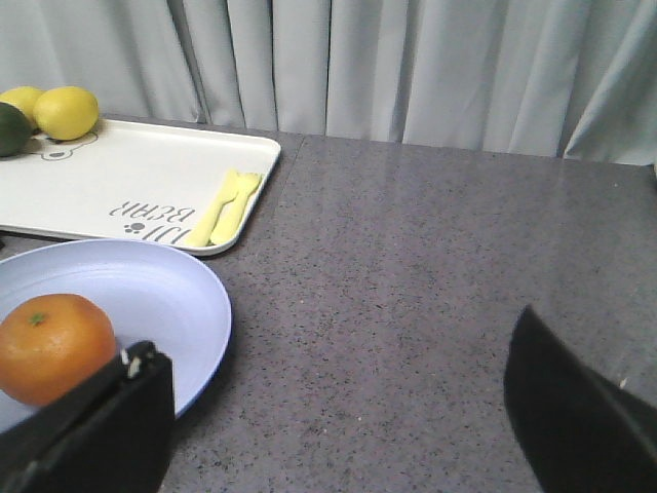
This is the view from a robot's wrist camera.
1. what's the side-to-side gap from the fingers to the plate at [160, 297]
14.4cm to the left
